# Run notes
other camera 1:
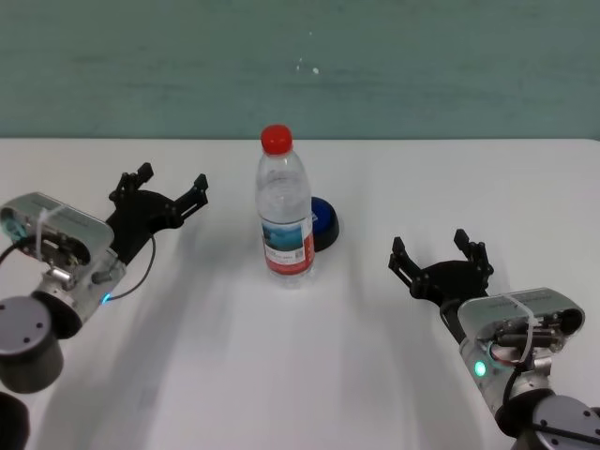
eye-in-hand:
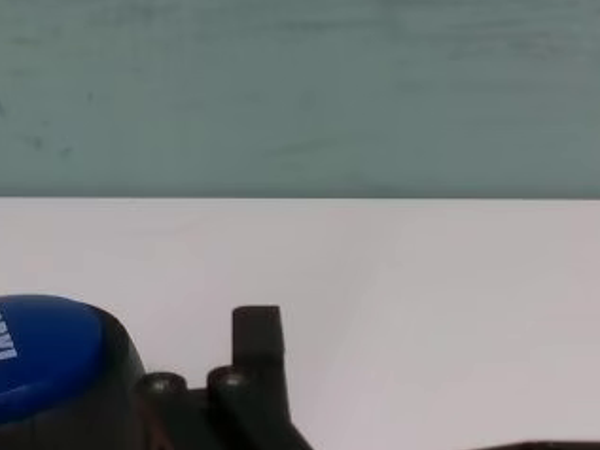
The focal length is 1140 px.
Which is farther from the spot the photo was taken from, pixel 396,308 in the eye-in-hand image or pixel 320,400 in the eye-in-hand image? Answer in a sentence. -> Between pixel 396,308 in the eye-in-hand image and pixel 320,400 in the eye-in-hand image, the more distant from the lens is pixel 396,308 in the eye-in-hand image.
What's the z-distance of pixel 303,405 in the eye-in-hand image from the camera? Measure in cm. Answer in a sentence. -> The depth of pixel 303,405 in the eye-in-hand image is 35.1cm.
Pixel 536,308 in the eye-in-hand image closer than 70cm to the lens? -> Yes.
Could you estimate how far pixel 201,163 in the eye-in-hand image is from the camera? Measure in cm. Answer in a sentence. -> The range from the camera to pixel 201,163 in the eye-in-hand image is 52.1cm.
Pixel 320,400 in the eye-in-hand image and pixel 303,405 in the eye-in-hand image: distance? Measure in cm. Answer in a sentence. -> distance from pixel 320,400 in the eye-in-hand image to pixel 303,405 in the eye-in-hand image is roughly 0.6cm
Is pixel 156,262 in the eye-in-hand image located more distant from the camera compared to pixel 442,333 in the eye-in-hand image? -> Yes.
